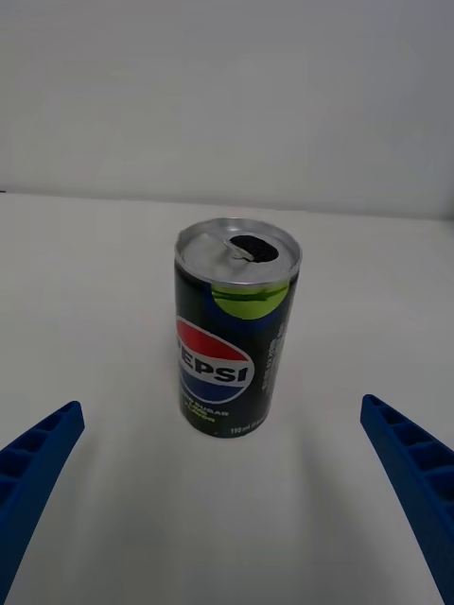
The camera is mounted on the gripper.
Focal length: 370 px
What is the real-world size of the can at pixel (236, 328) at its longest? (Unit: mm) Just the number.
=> 111
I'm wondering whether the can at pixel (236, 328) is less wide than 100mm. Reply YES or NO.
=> YES
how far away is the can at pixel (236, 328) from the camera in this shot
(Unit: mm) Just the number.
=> 145
